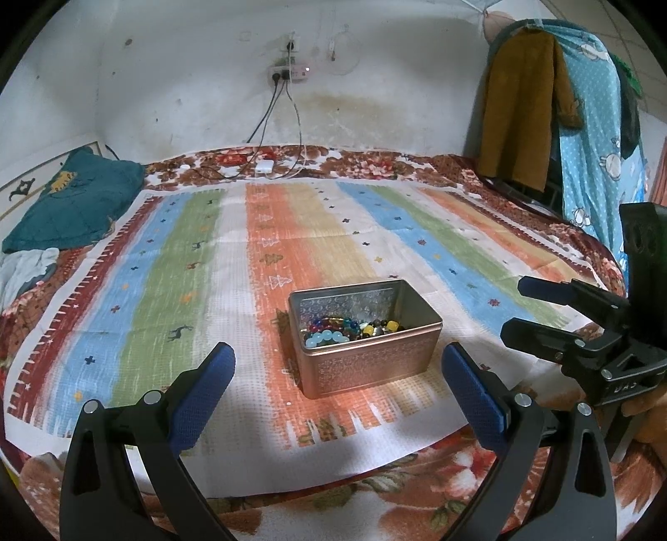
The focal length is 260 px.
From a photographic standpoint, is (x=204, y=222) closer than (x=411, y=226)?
Yes

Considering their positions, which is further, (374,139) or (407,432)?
(374,139)

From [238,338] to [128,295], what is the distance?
8.92 inches

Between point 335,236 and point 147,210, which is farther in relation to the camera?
point 147,210

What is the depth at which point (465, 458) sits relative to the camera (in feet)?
0.53

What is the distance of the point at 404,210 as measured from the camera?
0.73 m

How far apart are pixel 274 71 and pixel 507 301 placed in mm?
1206

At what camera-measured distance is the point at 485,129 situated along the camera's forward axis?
42.29 inches

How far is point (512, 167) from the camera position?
3.436 feet

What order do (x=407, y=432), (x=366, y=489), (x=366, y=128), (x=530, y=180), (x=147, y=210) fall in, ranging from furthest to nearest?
(x=366, y=128) → (x=530, y=180) → (x=147, y=210) → (x=407, y=432) → (x=366, y=489)

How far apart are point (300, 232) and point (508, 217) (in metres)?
0.89

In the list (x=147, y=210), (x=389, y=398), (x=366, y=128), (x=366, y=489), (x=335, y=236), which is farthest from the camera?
(x=366, y=128)

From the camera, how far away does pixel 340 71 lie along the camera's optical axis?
37.67 inches

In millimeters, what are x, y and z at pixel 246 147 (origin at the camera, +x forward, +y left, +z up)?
(1052, 408, 573)

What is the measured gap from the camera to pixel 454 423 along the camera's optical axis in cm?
20.3

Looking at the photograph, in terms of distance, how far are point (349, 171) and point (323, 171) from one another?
0.12 m

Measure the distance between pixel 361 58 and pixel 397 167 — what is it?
0.61 metres

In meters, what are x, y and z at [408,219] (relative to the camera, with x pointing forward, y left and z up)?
(0.667, -0.203, 0.139)

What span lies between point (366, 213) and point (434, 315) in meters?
0.47

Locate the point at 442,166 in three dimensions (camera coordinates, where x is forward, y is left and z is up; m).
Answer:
(1.203, -0.579, 0.560)

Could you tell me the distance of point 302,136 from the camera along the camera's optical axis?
1.11 m

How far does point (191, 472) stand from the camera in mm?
138

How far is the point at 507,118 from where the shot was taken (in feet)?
3.22
